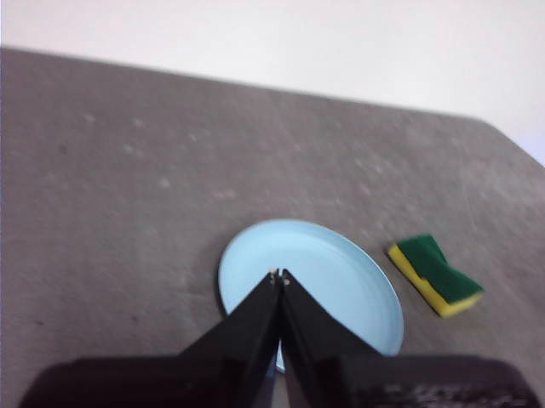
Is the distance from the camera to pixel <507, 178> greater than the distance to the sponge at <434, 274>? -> yes
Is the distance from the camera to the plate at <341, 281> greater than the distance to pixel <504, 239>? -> no
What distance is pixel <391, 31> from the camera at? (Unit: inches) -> 31.8 in
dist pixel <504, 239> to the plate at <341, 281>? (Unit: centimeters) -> 36.1 cm
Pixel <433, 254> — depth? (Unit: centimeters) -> 48.2 cm
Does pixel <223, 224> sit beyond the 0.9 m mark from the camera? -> no
